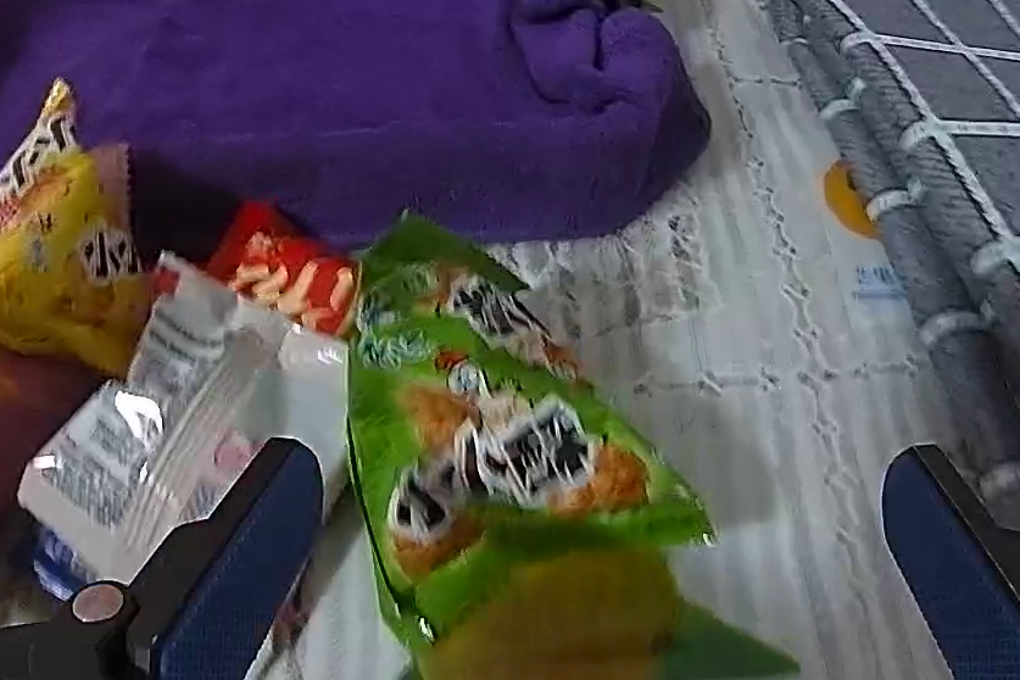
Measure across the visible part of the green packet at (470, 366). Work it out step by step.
Physical size ≈ 7.2 cm
Edges: (413, 215), (542, 554)
Apparent size = √((542 − 413)² + (554 − 215)²) = 363 px
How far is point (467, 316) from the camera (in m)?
0.13
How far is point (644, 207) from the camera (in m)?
0.21
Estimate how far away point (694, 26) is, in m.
0.28
